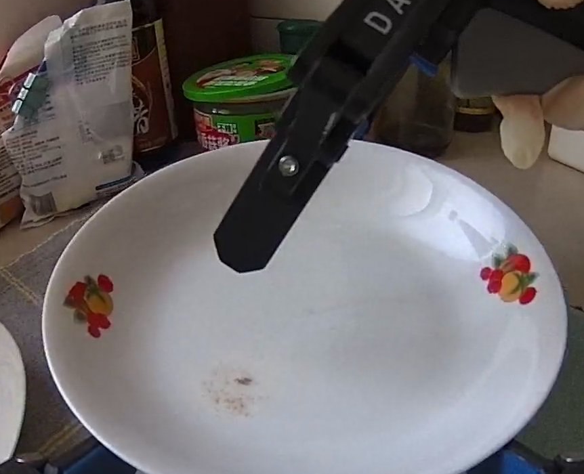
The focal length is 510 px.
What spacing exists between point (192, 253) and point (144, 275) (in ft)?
0.079

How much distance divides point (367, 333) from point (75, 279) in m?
0.105

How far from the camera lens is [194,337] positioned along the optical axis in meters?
0.172

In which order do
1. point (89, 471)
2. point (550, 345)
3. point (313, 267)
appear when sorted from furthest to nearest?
point (313, 267)
point (550, 345)
point (89, 471)

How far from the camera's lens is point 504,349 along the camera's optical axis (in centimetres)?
14.4

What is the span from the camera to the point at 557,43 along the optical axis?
0.160m

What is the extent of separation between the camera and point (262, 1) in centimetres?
47.7

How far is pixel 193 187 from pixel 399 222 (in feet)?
0.298

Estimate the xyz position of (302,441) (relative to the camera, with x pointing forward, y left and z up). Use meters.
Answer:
(0.137, -0.003, -0.059)

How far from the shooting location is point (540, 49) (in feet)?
0.531

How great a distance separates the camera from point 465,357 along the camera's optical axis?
15.2cm

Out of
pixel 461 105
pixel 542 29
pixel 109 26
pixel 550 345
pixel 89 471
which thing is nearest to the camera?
pixel 89 471

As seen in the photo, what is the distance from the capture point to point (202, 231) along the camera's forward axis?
215mm

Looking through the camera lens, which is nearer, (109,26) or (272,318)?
(272,318)

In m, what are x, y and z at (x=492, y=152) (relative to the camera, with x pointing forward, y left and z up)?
(0.448, -0.188, 0.085)

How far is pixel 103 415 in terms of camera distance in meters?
0.119

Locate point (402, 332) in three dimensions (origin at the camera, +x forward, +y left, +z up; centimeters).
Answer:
(16.9, -3.8, -3.3)

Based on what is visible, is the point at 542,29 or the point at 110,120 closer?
the point at 542,29

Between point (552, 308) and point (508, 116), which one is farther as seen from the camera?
point (508, 116)

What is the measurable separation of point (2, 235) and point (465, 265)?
0.353 metres

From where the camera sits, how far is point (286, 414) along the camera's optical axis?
5.72 inches

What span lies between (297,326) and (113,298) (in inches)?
2.68

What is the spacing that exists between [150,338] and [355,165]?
0.119m
